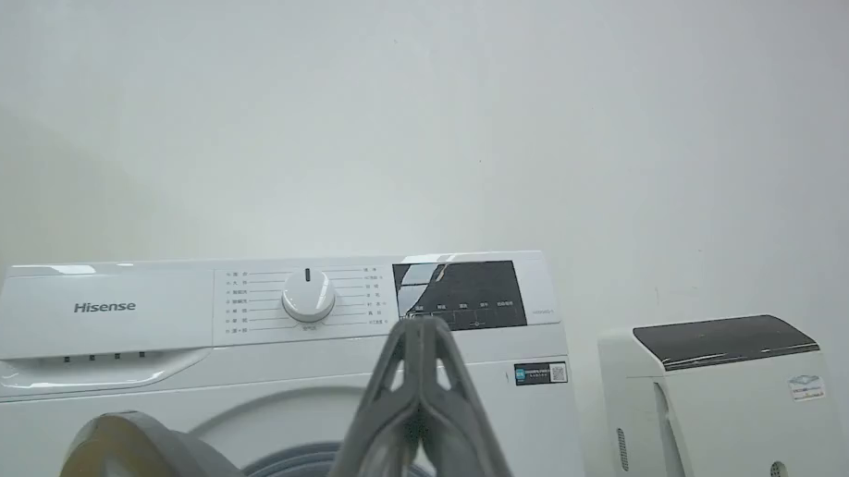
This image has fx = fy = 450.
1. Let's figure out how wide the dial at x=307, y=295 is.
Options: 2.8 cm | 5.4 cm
5.4 cm
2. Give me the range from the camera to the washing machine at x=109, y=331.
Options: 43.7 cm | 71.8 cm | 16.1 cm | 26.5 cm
43.7 cm
